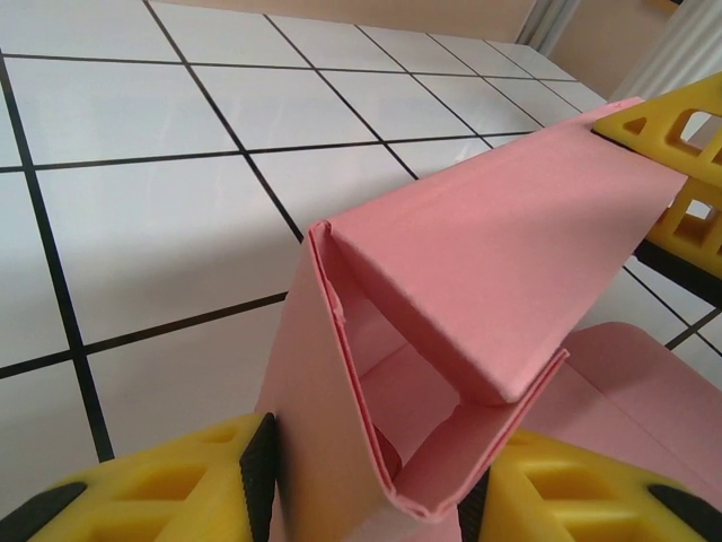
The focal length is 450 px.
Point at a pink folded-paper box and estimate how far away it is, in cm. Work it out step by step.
Location: (437, 296)
Endpoints: (310, 228), (549, 379)
Apparent size = sqrt((549 - 310)**2 + (379 - 228)**2) = 283 px
Physical size ~ 4.3 cm
Distance = focal length * physical size / apparent size = 450 * 4.3 / 283 = 6.8 cm
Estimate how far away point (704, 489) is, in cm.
17.0
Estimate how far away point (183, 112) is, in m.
0.256
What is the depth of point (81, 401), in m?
0.137
